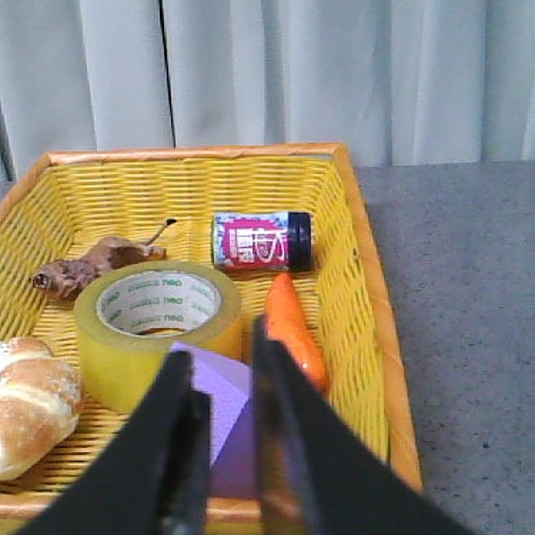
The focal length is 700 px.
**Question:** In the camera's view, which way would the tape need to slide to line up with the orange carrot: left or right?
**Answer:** Right.

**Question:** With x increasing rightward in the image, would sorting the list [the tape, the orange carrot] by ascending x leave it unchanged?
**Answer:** Yes.

